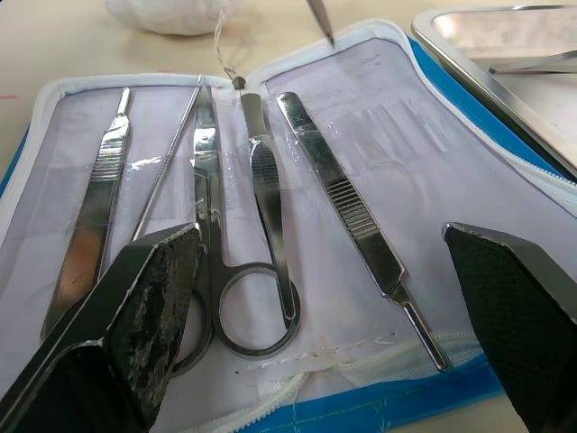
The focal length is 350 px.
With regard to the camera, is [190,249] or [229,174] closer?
[190,249]

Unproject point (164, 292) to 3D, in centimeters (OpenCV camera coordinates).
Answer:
(-2.7, 1.7, 7.6)

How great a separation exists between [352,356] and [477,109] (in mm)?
109

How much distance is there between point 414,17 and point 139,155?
18.8cm

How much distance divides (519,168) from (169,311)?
0.11 meters

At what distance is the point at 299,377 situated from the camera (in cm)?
8.0

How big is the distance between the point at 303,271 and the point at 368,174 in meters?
0.04

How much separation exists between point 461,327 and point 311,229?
0.154 feet

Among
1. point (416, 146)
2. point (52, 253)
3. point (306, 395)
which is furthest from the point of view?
point (416, 146)

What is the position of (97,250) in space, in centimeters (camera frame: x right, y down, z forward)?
(-5.5, 1.1, 10.1)

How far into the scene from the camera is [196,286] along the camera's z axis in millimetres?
93

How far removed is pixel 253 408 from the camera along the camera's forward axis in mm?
75

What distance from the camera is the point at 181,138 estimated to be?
5.24 inches

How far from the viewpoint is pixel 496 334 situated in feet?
0.25

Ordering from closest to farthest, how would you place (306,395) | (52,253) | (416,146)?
(306,395)
(52,253)
(416,146)

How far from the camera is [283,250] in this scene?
0.10 metres

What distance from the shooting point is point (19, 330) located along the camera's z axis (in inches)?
3.25

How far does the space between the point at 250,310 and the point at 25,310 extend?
5.6 cm

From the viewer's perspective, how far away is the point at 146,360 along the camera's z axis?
0.215 feet

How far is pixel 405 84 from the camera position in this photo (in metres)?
0.15

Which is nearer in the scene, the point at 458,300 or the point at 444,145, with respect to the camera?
the point at 458,300

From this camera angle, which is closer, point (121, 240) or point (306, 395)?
point (306, 395)

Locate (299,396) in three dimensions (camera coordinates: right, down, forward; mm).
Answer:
(2, 41, 77)
